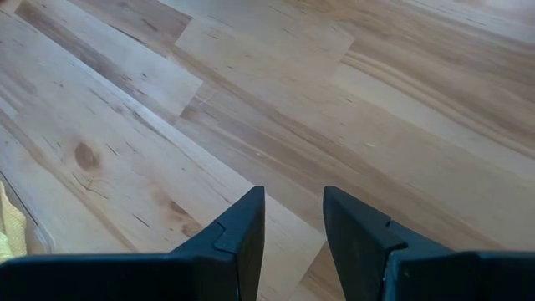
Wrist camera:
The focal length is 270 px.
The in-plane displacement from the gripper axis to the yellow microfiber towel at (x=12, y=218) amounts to 9.2 in to the left and 3.1 in down.
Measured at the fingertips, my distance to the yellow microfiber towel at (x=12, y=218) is 10.4 in.
